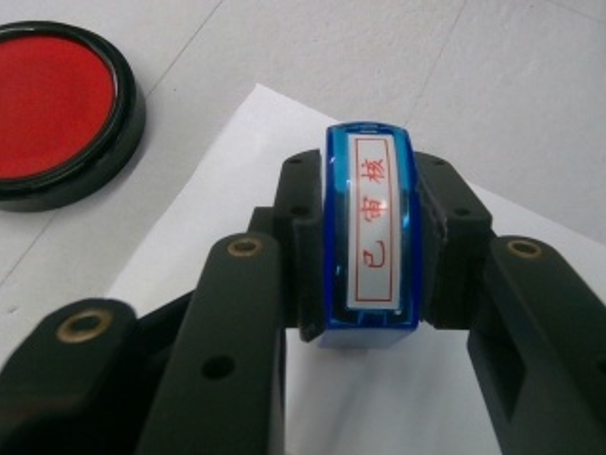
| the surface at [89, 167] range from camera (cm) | 13.6 |
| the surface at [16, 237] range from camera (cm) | 14.0 |
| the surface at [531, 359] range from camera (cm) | 6.0 |
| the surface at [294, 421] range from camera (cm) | 11.9 |
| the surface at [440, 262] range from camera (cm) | 8.3 |
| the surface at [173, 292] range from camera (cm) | 13.3 |
